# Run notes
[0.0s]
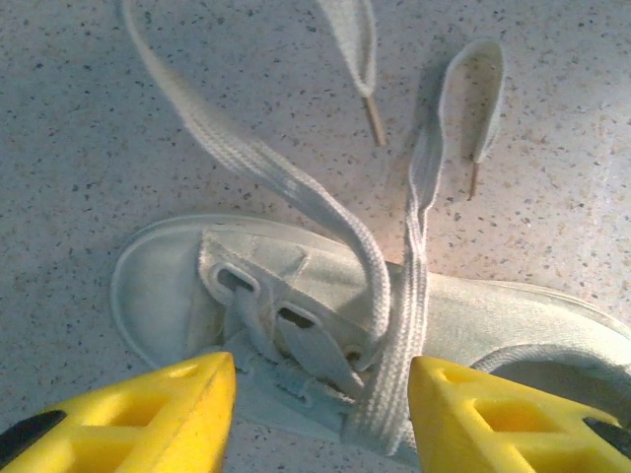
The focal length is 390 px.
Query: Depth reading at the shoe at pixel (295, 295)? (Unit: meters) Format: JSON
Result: {"answer_m": 0.155}
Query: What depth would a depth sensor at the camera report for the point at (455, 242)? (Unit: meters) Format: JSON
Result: {"answer_m": 0.201}
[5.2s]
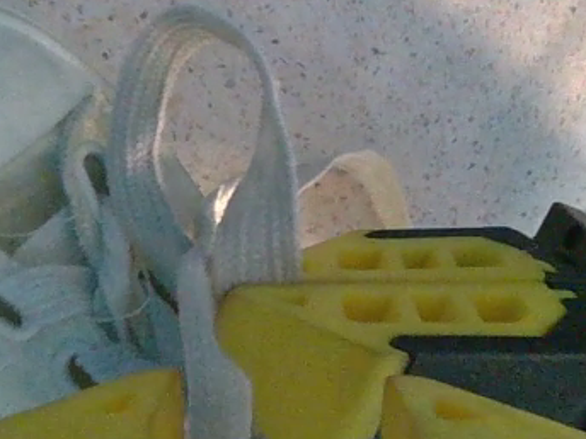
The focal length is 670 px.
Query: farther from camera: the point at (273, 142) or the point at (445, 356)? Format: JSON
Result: {"answer": "point at (273, 142)"}
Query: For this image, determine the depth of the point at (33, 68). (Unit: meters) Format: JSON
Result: {"answer_m": 0.158}
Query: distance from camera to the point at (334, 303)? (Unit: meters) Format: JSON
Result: {"answer_m": 0.124}
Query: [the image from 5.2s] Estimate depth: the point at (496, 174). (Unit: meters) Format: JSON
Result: {"answer_m": 0.308}
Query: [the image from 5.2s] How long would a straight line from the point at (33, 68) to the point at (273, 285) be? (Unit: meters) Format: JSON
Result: {"answer_m": 0.082}
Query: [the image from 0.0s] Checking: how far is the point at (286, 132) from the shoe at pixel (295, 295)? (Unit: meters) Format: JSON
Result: {"answer_m": 0.100}
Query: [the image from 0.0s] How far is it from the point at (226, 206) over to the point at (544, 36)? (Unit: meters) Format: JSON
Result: {"answer_m": 0.190}
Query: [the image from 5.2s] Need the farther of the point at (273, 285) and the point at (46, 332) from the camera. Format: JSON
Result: {"answer": "point at (46, 332)"}
